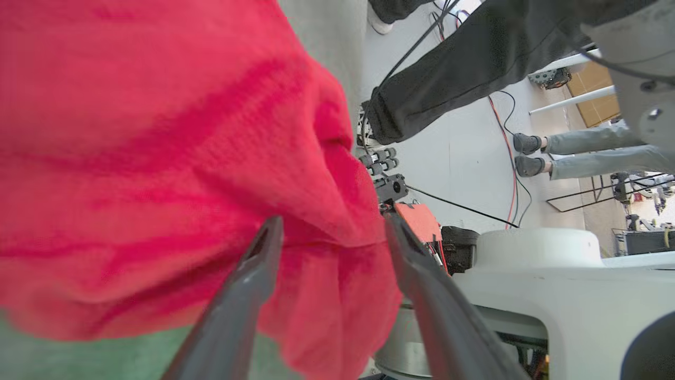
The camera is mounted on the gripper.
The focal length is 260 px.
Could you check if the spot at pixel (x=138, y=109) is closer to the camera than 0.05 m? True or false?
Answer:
False.
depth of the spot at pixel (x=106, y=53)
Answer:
About 0.094 m.
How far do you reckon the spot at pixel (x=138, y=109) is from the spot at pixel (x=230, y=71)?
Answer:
About 0.040 m.
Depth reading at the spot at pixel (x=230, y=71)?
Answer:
About 0.116 m.
